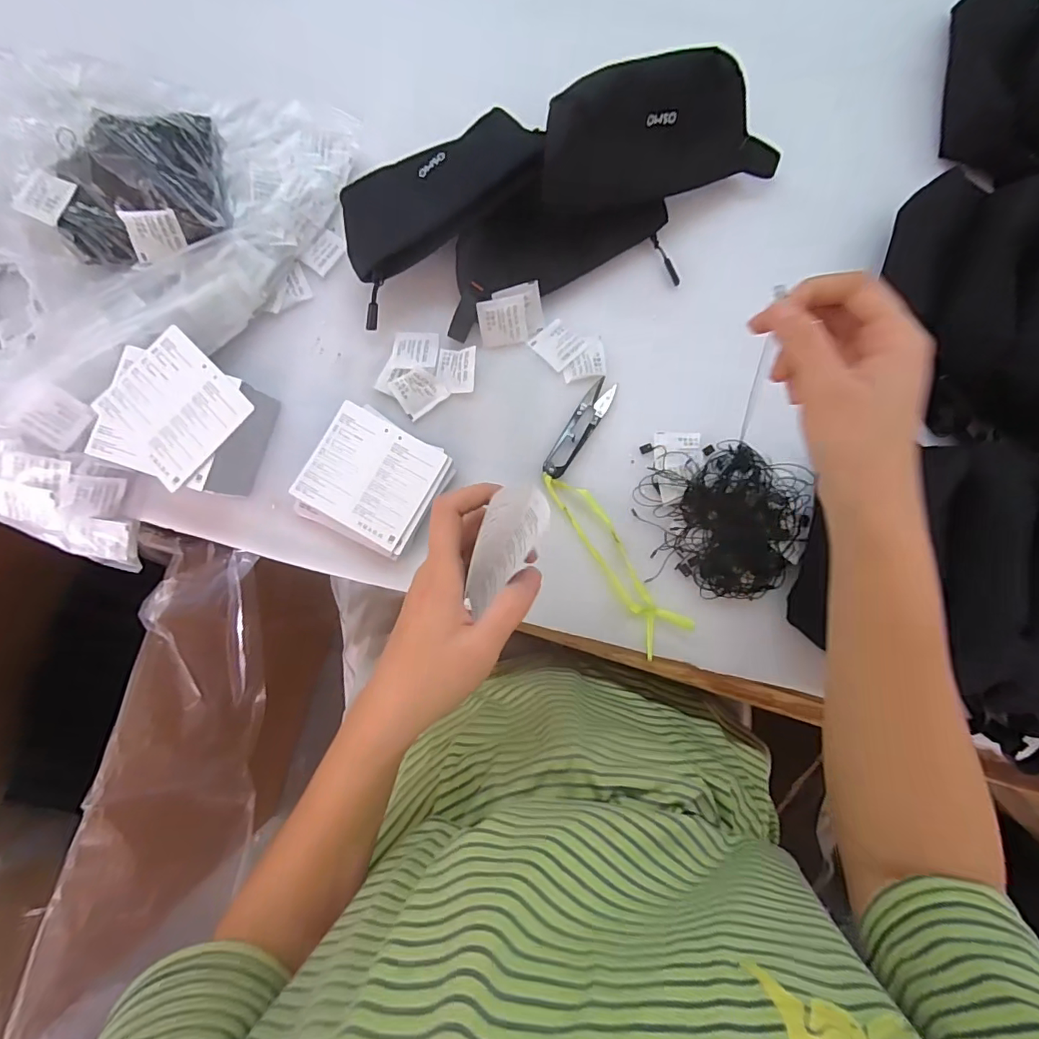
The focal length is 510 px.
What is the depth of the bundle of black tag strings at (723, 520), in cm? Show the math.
Opposite edges: (634, 513), (812, 513)
Real span ≈ 14.4 cm
Span in the image = 812 - 634 = 178 px
Distance = focal length * real span / span in the image = 510 * 14.4 / 178 = 41.3 cm
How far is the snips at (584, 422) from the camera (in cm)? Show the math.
Opposite edges: (614, 384), (551, 478)
Real span ≈ 9.7 cm
Span in the image = sqrt((614 - 551)^2 + (478 - 384)^2) = 113 px
Distance = focal length * real span / span in the image = 510 * 9.7 / 113 = 43.8 cm
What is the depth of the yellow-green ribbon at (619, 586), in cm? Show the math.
Opposite edges: (543, 474), (653, 657)
Real span ≈ 17.5 cm
Span in the image = sqrt((653 - 543)^2 + (657 - 474)^2) = 214 px
Distance = focal length * real span / span in the image = 510 * 17.5 / 214 = 41.7 cm
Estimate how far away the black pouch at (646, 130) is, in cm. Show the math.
Opposite edges: (543, 201), (780, 154)
Real span ≈ 19.6 cm
Span in the image = sqrt((780 - 543)^2 + (201 - 154)^2) = 242 px
Distance = focal length * real span / span in the image = 510 * 19.6 / 242 = 41.3 cm
